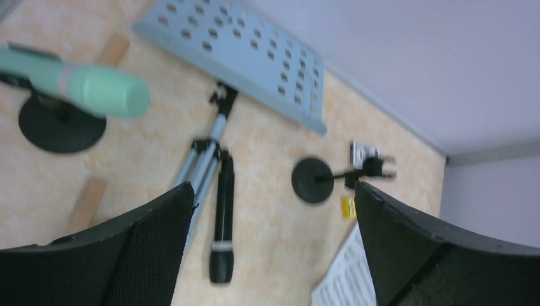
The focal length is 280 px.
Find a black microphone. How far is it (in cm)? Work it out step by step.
Position in the image: (221, 256)
Edge pixels: (221, 283), (222, 152)
Span in pixels = sqrt((222 - 221)^2 + (283 - 152)^2) = 131 px
True span ≈ 23.1 cm
Distance from the camera = focal length * true span / span in pixels = 280 * 23.1 / 131 = 49.4 cm
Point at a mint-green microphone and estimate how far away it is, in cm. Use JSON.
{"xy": [94, 88], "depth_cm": 23.2}
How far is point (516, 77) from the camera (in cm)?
59.9
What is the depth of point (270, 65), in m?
0.601
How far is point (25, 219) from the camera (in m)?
0.396
